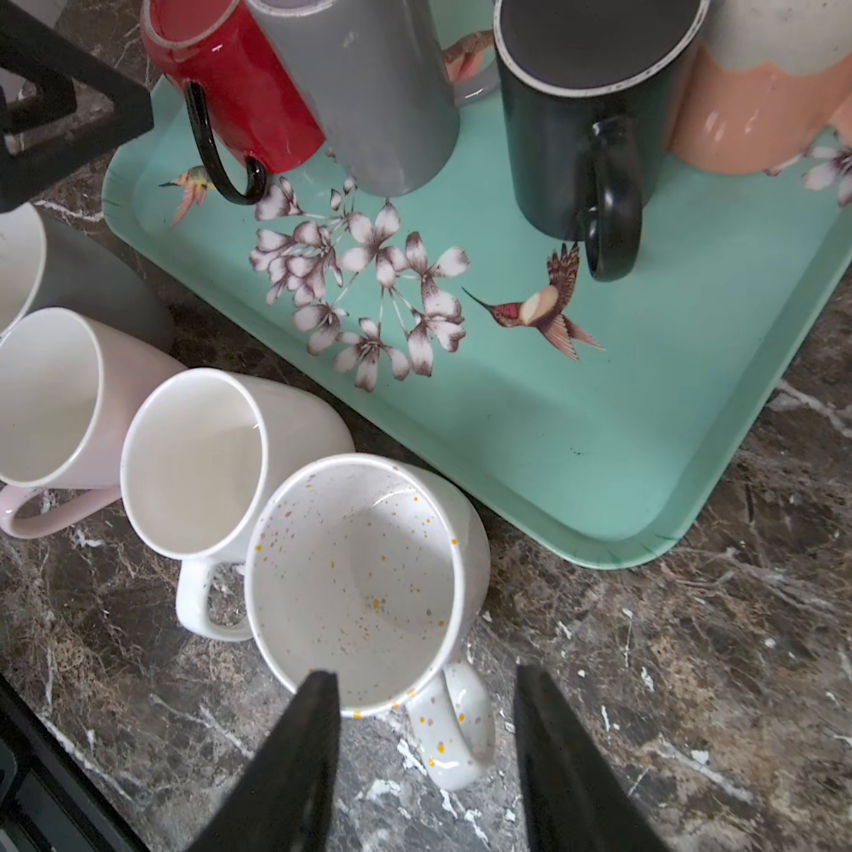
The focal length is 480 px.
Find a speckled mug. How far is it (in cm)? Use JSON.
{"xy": [358, 583], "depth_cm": 26.8}
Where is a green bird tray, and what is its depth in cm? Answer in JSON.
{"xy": [595, 412], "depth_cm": 25.1}
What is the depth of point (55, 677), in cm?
32.4
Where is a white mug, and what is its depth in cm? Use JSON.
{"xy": [195, 460], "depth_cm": 26.3}
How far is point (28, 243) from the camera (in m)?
0.28
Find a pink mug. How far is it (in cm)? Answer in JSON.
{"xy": [41, 398], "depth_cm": 25.2}
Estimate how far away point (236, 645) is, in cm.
29.0
